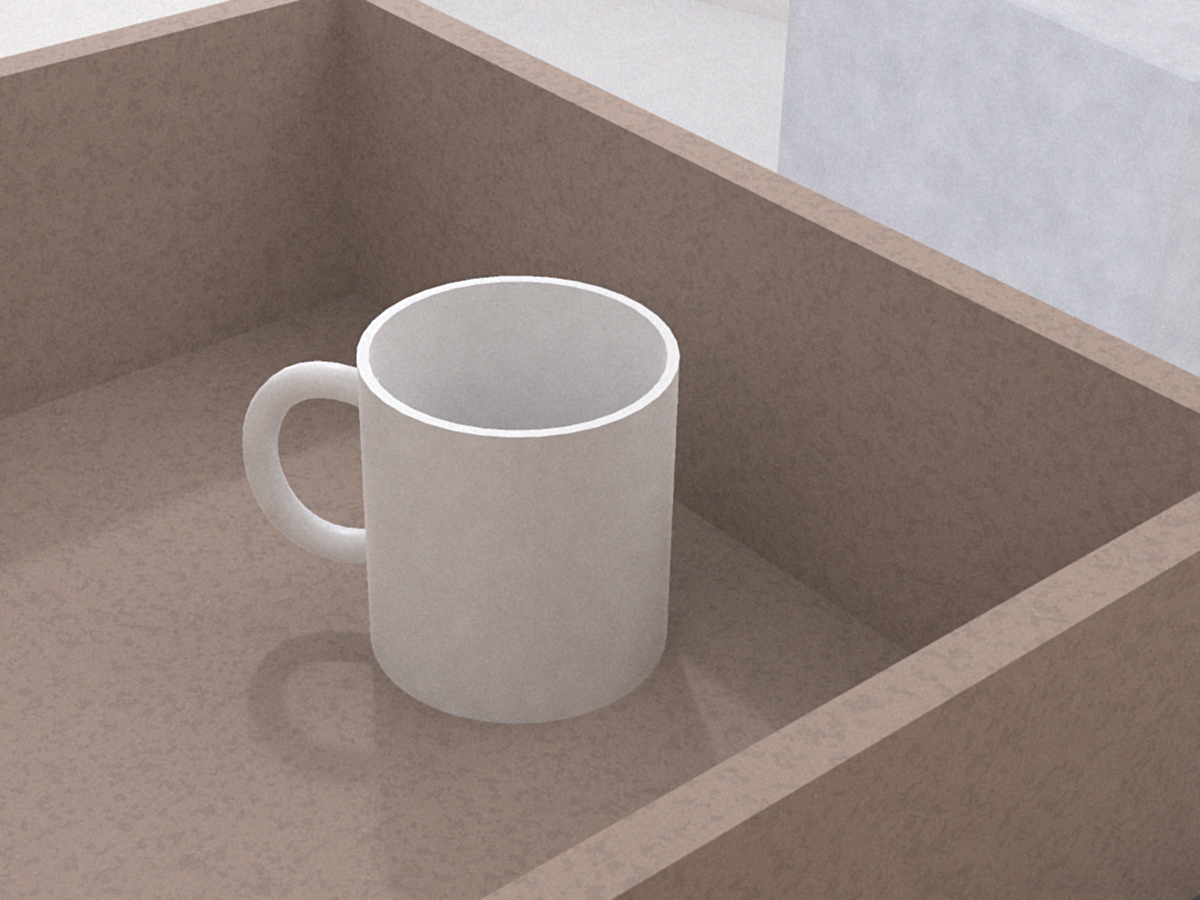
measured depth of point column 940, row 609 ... 587 mm.
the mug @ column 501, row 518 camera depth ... 538 mm.
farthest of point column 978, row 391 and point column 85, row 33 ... Point column 85, row 33.
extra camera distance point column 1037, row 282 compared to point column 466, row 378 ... 1535 mm.
